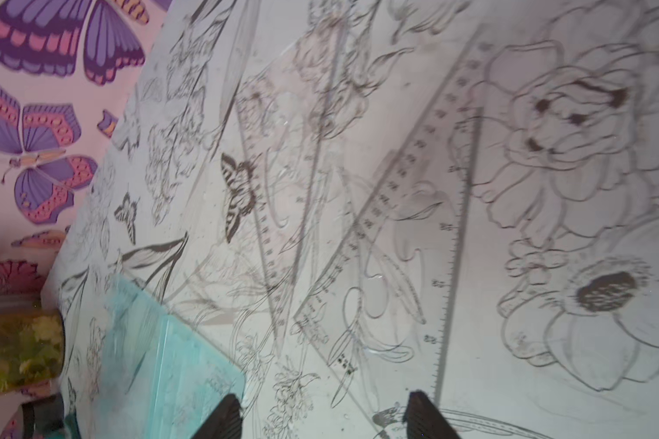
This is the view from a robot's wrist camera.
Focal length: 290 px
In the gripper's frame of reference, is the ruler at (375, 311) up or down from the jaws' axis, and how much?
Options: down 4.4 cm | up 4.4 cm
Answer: down 4.4 cm
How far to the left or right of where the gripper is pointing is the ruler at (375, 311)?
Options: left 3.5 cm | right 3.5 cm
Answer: right 3.5 cm
